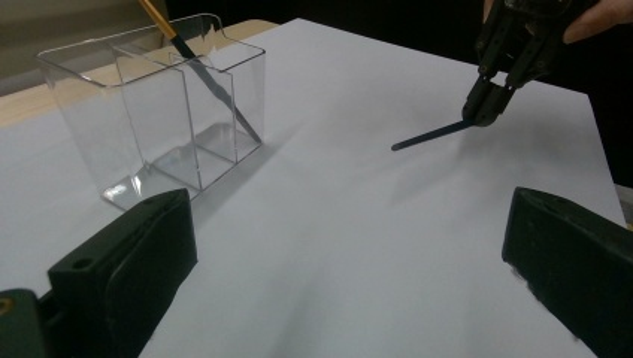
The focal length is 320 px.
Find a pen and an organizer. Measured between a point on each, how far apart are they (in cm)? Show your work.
Pen: at (217, 88), depth ~ 21.4 cm
Organizer: at (161, 109), depth ~ 18.1 cm
Gap in the image plane ~ 3.0 cm
Depth gap = 21.4 - 18.1 = 3.3 cm
Total distance = sqrt(gap in the image plane**2 + depth gap**2) = sqrt(3.0**2 + 3.3**2) = 4.5 cm
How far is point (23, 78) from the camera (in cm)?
128.4
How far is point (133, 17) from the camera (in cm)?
155.9
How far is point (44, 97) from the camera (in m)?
0.358
